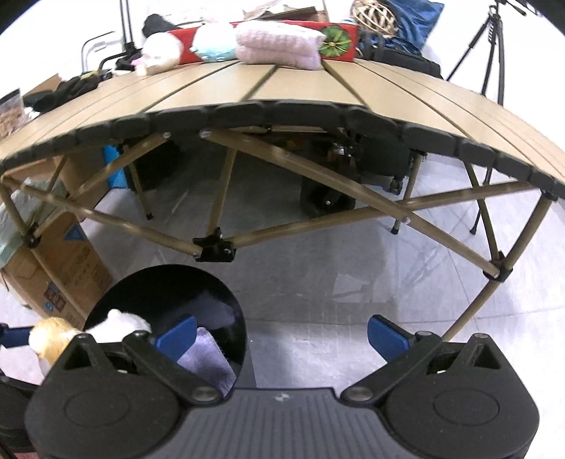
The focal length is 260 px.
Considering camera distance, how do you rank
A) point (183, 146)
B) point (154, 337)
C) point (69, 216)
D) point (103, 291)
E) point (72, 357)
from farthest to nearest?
point (183, 146)
point (103, 291)
point (69, 216)
point (154, 337)
point (72, 357)

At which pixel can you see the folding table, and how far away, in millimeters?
[300,88], 131 millimeters

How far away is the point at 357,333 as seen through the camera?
0.556m

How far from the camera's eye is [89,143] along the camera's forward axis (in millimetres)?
115

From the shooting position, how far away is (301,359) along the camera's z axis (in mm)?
515

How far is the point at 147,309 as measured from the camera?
357 millimetres

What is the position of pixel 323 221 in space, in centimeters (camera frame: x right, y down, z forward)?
(4.1, -3.3, 26.3)

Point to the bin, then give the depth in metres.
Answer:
(219, 293), 0.328 metres

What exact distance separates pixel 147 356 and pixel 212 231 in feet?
0.817

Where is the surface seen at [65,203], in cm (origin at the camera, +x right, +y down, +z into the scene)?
(-27.9, -6.6, 24.5)

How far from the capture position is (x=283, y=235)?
0.280 meters

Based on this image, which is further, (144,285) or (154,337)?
(144,285)

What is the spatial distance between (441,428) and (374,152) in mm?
876

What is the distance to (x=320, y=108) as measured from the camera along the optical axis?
10.0 cm

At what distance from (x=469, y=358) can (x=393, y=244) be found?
742 mm

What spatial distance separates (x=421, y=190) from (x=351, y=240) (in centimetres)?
50.0

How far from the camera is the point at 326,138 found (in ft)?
2.282

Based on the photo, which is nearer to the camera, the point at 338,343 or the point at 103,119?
the point at 103,119

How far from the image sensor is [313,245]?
0.738 m

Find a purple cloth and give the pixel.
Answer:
(208, 357)
